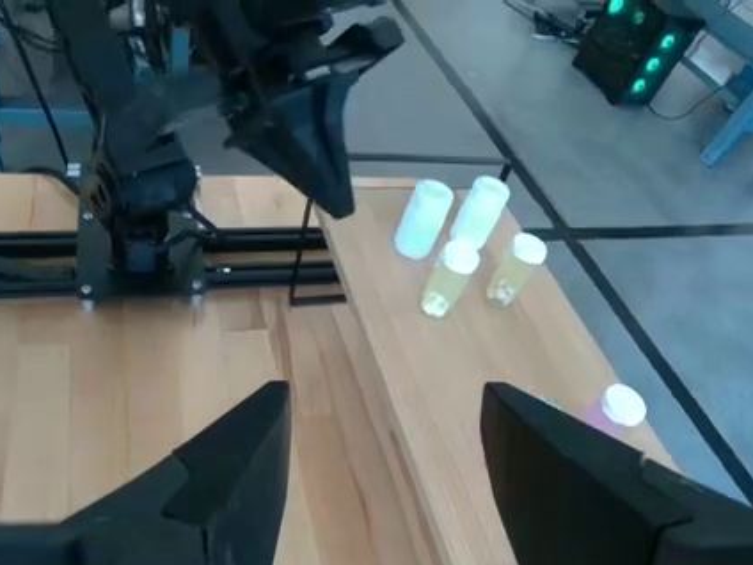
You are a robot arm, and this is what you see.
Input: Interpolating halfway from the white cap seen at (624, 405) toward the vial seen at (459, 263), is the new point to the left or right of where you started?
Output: left
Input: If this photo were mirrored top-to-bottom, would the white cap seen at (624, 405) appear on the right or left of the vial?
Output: right
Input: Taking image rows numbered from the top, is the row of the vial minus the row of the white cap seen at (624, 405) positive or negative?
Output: negative
